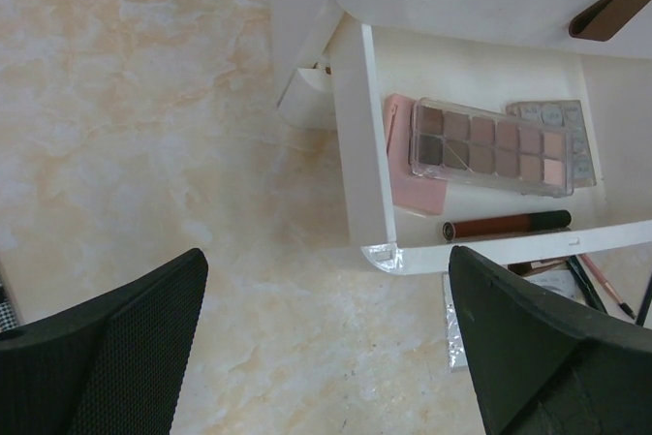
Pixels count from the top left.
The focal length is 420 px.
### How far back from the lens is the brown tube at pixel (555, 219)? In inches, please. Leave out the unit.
12.2

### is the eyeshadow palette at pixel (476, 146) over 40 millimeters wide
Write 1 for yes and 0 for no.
1

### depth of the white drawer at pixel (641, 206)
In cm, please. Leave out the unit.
31.7

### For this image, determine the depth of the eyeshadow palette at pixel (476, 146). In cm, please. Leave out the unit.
29.0

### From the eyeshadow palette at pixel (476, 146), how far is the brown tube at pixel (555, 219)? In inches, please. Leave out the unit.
3.4

